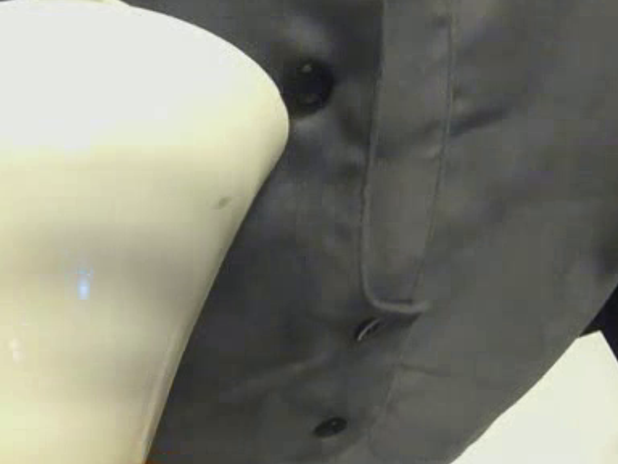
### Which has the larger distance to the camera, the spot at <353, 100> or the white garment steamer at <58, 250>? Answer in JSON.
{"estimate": "spot at <353, 100>"}

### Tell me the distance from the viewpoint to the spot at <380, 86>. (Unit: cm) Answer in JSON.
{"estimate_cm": 16.7}

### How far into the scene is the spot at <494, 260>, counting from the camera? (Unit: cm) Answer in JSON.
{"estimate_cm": 23.4}

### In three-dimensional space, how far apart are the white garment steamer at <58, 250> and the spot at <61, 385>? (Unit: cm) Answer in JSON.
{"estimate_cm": 3.3}

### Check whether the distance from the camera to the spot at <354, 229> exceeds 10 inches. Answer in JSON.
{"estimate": false}

